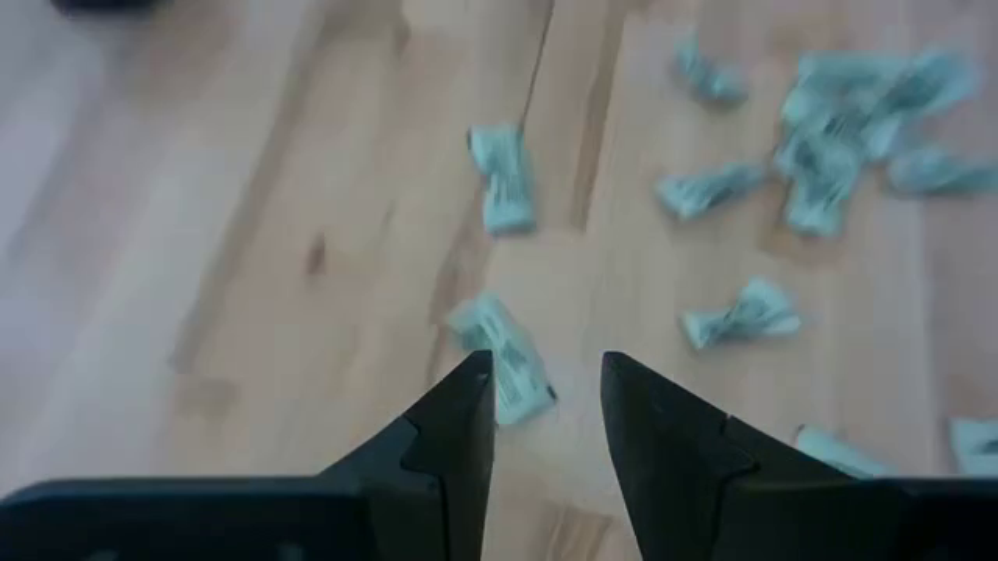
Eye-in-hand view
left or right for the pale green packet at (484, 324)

left

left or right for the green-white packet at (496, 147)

left

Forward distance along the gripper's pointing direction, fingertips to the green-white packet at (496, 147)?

18.1 centimetres

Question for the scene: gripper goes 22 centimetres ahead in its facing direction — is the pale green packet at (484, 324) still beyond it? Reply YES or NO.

NO

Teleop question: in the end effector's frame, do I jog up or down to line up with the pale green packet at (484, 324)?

down

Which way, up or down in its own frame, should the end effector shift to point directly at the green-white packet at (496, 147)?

up

